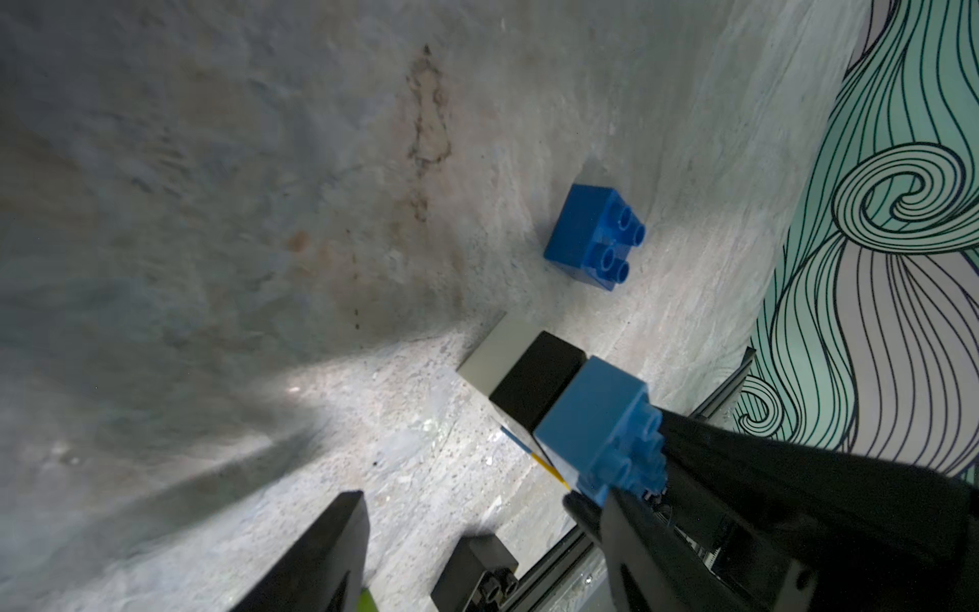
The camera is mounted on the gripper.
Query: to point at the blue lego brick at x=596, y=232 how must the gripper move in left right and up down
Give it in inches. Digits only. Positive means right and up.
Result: (1.7, 2.1)
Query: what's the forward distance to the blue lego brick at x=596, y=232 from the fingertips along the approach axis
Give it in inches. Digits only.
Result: 2.7
